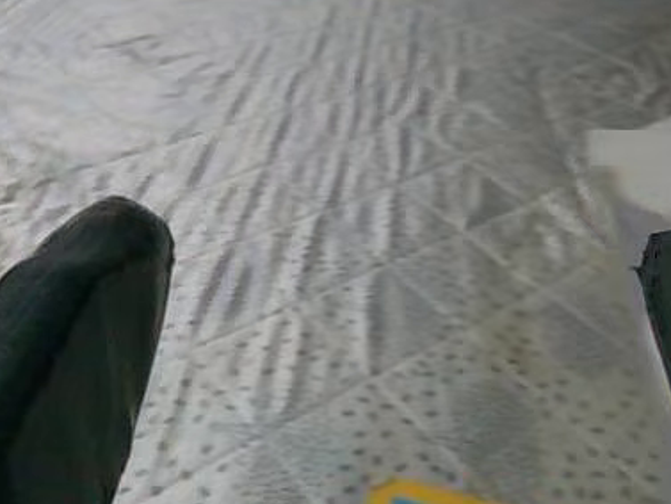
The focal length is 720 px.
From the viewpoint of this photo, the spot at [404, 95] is 929 mm away.
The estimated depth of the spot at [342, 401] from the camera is 563 mm.
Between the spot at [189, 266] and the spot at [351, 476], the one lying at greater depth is the spot at [189, 266].
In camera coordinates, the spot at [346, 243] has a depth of 703 mm.
